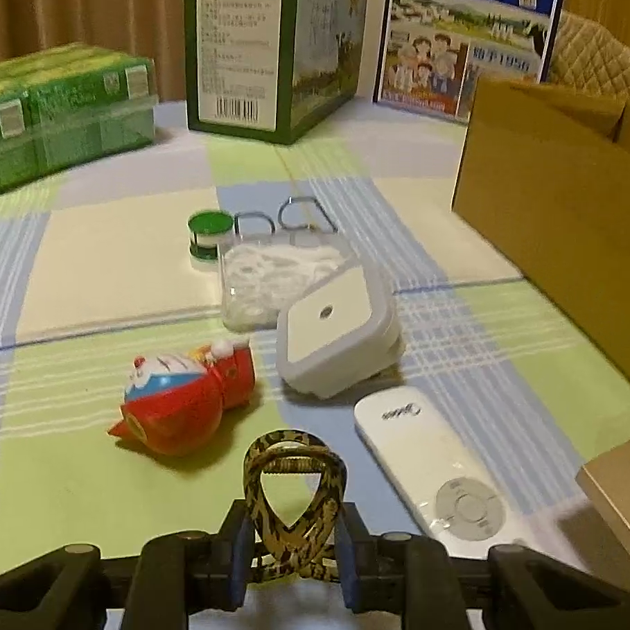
(1) If you swept your gaze across the photo from one side edge to the other, which edge, right or left, should you start from to reach the white remote at (439, 473) as early as possible?
Solution: right
(2) Reading the picture like a line of English text, which of the green-capped bottle at (211, 231) or the white remote at (439, 473) would you reach first?
Solution: the green-capped bottle
(3) For someone behind the camera facing the same way, is the green-capped bottle at (211, 231) on their right-hand side?
Solution: no
(4) Towing the green-capped bottle at (211, 231) and the red Doraemon toy at (186, 398) away from the lens together, is the red Doraemon toy at (186, 398) the trailing one?
Solution: yes
